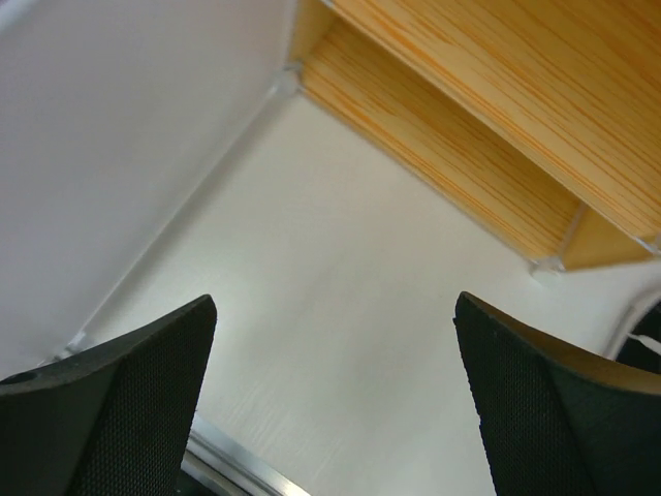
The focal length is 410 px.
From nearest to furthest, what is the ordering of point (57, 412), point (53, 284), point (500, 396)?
point (57, 412)
point (500, 396)
point (53, 284)

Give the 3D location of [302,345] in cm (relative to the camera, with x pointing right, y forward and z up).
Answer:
(-3.8, 44.9, -10.6)

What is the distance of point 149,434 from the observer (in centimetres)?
9.7

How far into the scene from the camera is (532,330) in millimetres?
105

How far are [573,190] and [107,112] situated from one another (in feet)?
1.25

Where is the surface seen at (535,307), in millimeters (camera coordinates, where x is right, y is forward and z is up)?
(256, 516, -74)

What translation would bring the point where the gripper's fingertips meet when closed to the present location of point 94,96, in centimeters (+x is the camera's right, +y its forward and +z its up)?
(-13.0, 6.9, 10.2)

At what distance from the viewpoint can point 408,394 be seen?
464mm

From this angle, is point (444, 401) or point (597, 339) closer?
point (444, 401)

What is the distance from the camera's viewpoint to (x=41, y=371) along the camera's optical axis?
0.08 meters

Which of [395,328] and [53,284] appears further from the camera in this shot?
[395,328]

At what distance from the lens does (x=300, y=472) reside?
1.402ft

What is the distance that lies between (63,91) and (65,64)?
0.01 metres

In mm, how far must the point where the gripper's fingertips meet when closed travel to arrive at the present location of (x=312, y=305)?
313

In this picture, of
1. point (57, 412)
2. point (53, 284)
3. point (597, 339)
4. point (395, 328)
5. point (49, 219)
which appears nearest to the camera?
point (57, 412)

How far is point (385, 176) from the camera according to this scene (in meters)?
0.50

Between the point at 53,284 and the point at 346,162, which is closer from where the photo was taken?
the point at 53,284

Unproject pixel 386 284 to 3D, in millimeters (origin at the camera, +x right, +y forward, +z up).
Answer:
(60, 479, -41)

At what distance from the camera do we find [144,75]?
244mm

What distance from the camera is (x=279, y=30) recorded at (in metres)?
0.38

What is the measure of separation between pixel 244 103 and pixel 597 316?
51.9cm

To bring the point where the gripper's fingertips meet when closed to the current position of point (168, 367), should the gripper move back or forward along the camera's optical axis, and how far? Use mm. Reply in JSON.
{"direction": "back", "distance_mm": 41}

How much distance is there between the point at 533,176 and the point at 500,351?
1.598 feet

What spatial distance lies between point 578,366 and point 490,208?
0.46 meters

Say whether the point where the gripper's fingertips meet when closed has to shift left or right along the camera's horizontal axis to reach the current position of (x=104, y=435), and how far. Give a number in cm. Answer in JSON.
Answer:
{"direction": "left", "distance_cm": 4.4}

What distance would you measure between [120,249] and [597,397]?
40.3 cm

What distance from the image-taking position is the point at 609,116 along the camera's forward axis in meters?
0.39
